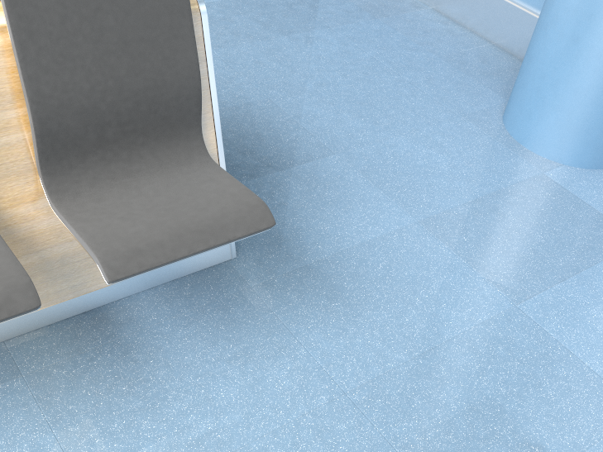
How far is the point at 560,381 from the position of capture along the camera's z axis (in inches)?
86.9

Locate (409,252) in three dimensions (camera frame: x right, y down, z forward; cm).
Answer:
(38, 9, 259)

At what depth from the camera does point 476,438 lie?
2.00 metres

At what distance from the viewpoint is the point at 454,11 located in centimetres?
426

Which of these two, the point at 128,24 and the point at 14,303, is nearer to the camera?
the point at 14,303

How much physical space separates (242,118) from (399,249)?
38.1 inches

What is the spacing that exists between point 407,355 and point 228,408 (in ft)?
1.90

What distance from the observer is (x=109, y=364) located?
2.02 meters

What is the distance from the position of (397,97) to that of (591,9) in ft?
3.05

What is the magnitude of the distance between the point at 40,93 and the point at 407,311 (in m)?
1.27

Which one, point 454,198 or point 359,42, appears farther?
point 359,42

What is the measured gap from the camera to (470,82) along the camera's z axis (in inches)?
146

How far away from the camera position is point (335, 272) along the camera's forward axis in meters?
2.45

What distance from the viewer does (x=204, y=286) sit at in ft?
7.59

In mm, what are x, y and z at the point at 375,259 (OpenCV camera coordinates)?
(254, 115, 2534)

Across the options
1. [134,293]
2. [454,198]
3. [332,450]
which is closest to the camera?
[332,450]

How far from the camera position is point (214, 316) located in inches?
87.2

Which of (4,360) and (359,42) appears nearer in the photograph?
(4,360)

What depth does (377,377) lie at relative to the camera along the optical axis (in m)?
2.12

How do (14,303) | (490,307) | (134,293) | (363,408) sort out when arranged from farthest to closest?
(490,307)
(134,293)
(363,408)
(14,303)

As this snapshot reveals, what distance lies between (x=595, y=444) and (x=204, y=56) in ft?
5.16

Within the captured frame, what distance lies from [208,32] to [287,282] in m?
0.81

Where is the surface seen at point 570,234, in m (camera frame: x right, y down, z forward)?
(1.02, 0.03, 2.81)
